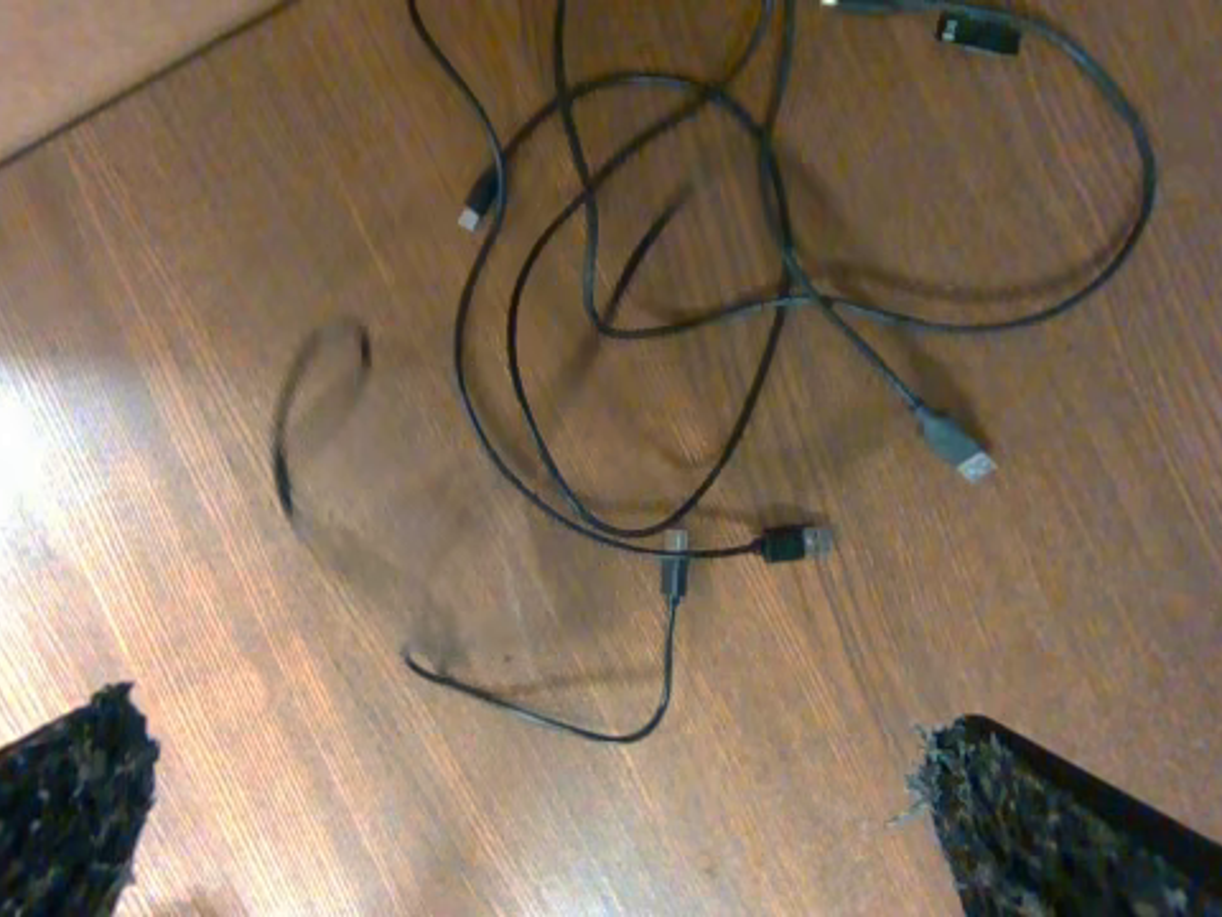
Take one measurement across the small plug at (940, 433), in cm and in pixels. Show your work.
Actual size ≈ 4.1 cm
Edges: (915, 412), (987, 473)
Size in the image = √((987 − 915)² + (473 − 412)²) = 94 px
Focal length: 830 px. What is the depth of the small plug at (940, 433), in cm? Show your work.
Distance = focal length × actual size ÷ size in the image = 830 × 4.1 ÷ 94 = 36.2 cm
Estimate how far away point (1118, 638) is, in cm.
36.6
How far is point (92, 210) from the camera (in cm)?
37.3
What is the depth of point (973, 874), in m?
0.090
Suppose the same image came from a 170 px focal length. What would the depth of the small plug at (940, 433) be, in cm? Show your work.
Distance = focal length × actual size ÷ size in the image = 170 × 4.1 ÷ 94 = 7.4 cm
